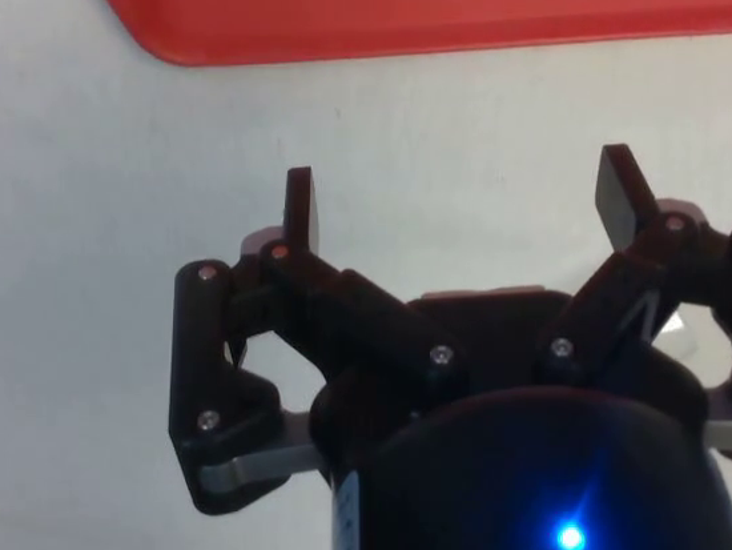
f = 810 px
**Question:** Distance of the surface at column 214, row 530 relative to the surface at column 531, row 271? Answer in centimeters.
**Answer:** 32.0 cm.

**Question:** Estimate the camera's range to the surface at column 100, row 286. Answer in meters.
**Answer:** 0.483 m.

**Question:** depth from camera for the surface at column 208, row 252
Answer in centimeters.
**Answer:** 47.4 cm.

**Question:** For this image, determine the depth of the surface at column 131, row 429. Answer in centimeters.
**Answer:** 55.3 cm.

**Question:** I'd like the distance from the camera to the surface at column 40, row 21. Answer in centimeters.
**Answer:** 39.0 cm.

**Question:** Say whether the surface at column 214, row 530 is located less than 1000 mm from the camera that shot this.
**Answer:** Yes.

